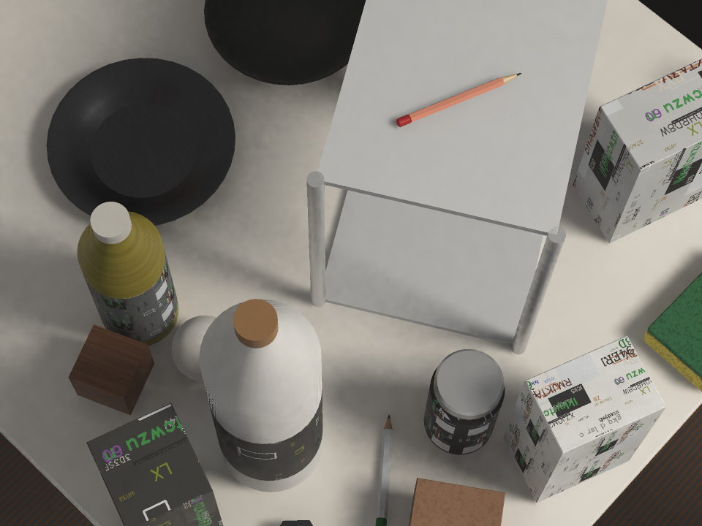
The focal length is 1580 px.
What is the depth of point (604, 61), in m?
1.494
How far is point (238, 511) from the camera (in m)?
1.329
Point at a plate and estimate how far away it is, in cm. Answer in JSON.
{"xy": [141, 139], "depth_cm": 145.3}
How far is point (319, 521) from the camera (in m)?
1.327
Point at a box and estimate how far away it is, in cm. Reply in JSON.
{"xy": [582, 418], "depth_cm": 119.3}
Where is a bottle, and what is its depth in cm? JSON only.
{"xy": [265, 393], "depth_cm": 110.6}
